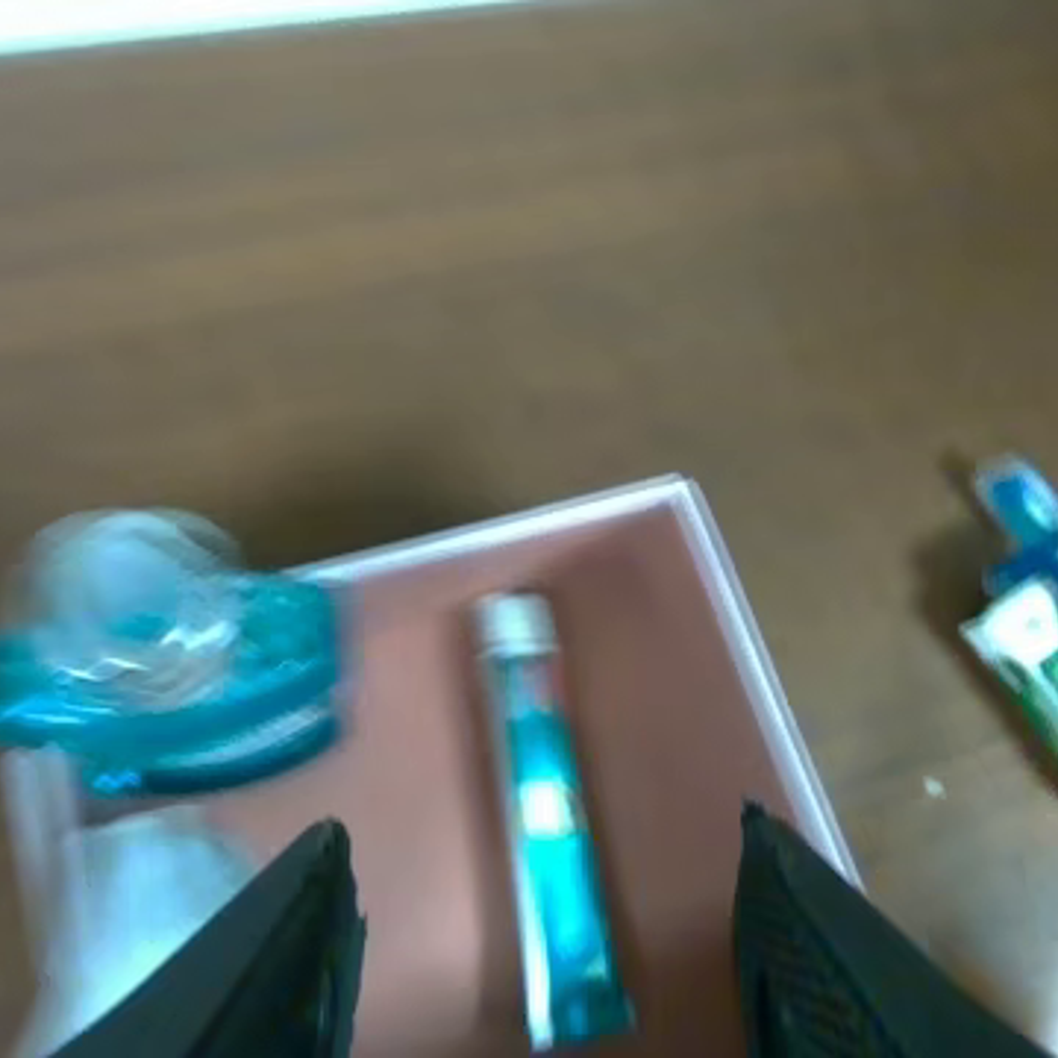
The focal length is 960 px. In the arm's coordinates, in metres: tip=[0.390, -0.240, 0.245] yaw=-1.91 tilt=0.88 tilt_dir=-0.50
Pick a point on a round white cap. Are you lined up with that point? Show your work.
Round white cap: pixel (515, 618)
Spot straight below the gripper: (413, 918)
Gap right in the image ≈ 0.029 m
Gap up in the image ≈ 0.098 m
Image right, in the arm's axes = (cos(yaw), sin(yaw)) = (cos(-1.91), sin(-1.91)) = (-0.333, -0.943)
Image up, in the arm's axes = (-sin(yaw), cos(yaw)) = (0.943, -0.333)
Move = gap right × image right + gap up × image up = 0.029 × (-0.333, -0.943) + 0.098 × (0.943, -0.333) = (0.083, -0.060) m
Goal = tip + move = (0.390, -0.240) + (0.083, -0.060) = (0.473, -0.300) m
Distance to move = √(0.083² + (-0.060)²) = 0.102 m
Lined up (within 0.02 m)? 0.102 ≥ 0.02, so no
